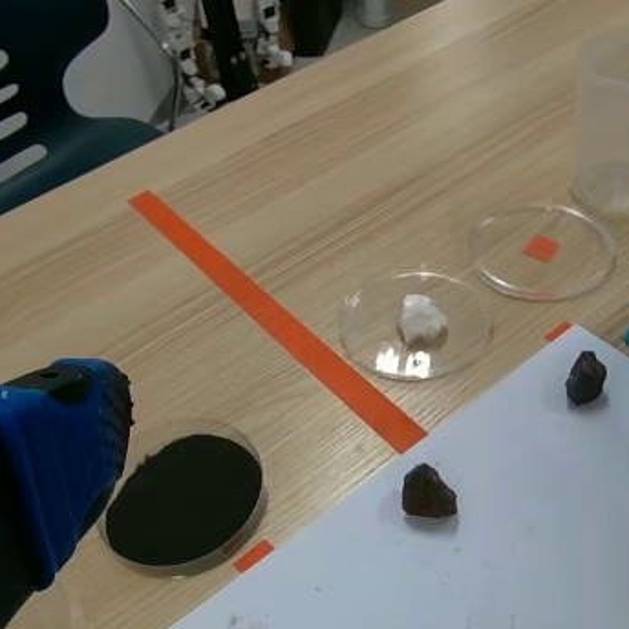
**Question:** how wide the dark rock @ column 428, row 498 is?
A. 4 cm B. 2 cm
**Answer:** B

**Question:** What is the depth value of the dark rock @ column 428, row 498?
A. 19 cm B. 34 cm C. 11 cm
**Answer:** B

